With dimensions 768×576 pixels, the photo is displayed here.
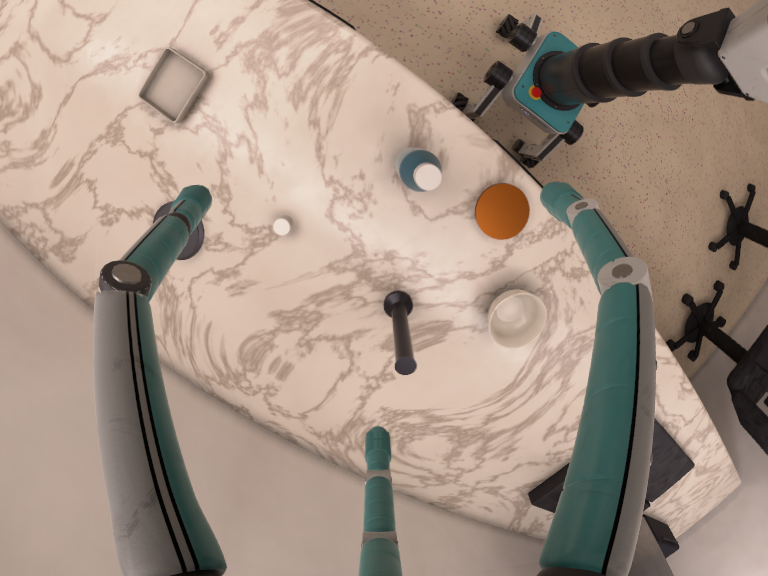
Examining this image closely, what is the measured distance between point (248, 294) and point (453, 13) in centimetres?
132.6

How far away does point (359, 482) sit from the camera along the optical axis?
818 millimetres

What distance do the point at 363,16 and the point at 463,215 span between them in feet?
3.69

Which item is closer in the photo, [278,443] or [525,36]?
[278,443]

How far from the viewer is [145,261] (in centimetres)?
8.6

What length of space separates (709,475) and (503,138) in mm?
1796

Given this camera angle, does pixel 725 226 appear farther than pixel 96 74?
Yes

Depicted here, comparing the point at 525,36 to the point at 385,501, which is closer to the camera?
the point at 385,501

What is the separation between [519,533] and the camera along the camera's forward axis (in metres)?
1.02

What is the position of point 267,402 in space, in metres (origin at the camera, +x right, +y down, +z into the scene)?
(-0.251, 0.247, 0.740)

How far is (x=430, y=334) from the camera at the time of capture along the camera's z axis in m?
0.68

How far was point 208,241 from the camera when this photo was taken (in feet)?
1.95

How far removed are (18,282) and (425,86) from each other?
89.7 cm

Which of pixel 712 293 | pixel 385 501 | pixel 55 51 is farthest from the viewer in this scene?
pixel 712 293

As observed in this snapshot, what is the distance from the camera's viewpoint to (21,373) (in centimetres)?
41.1

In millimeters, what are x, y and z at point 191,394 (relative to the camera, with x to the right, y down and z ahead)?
(-413, 229, 693)

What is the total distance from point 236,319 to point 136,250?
0.61 metres

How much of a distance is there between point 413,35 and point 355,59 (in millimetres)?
974

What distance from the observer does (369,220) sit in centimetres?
58.9

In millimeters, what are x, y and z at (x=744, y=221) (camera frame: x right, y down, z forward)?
(2147, -396, 1412)

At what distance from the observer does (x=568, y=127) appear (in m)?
0.98

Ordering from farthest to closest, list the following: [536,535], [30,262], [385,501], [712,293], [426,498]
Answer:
[712,293]
[536,535]
[426,498]
[30,262]
[385,501]

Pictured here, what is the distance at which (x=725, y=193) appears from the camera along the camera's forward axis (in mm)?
1396
